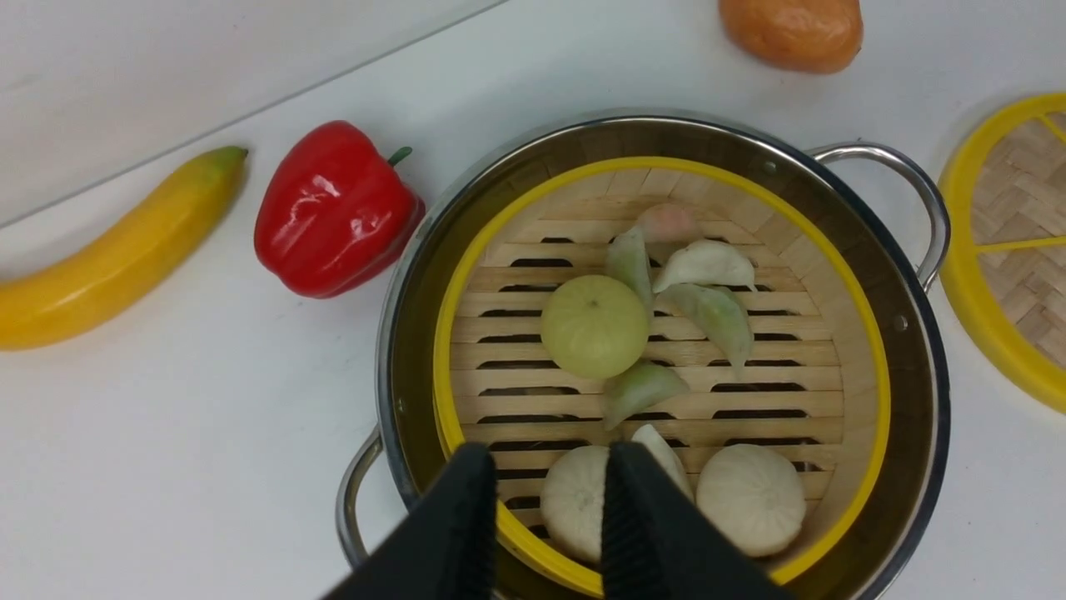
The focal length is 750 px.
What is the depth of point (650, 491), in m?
0.097
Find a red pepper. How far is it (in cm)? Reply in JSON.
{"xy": [342, 211], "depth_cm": 38.4}
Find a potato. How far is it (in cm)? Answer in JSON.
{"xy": [801, 34], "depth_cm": 45.3}
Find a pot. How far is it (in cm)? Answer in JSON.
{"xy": [853, 572], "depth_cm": 34.6}
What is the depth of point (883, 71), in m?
0.531
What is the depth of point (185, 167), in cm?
42.2
